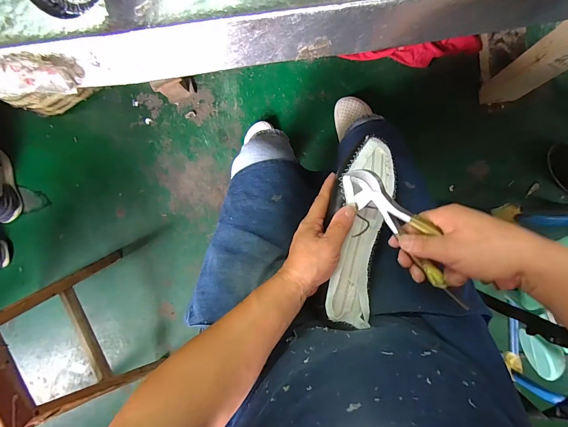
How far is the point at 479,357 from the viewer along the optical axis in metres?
0.360

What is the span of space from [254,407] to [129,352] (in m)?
0.903

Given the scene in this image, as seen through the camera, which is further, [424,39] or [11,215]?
[11,215]

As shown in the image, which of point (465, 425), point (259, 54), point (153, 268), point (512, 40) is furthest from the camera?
point (153, 268)

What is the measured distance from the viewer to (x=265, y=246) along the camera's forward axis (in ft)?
1.386

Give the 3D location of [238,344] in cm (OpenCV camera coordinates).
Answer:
(-4.9, 13.9, 32.7)

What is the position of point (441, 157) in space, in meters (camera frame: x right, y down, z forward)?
(0.483, -0.171, 0.937)

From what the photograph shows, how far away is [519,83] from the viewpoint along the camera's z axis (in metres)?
0.766

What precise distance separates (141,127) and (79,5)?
84.6 cm

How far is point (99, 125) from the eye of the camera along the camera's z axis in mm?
1075

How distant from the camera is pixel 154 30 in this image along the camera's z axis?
11.80 inches

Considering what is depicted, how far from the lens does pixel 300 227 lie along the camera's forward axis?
0.392m

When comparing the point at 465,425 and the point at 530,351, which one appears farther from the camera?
the point at 530,351

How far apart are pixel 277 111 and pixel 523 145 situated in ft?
2.430

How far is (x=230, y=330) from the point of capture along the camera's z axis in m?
0.329

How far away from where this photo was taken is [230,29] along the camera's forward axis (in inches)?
11.50

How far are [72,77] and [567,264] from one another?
506 mm

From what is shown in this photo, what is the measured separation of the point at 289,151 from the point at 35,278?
48.12 inches

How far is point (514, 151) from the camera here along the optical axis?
2.953 ft

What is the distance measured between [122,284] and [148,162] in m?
0.436

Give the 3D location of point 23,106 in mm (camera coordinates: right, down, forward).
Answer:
(-888, -363, 1044)

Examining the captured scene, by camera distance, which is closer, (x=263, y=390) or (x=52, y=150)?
(x=263, y=390)

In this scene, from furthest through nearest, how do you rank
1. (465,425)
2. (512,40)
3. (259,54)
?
(512,40)
(259,54)
(465,425)
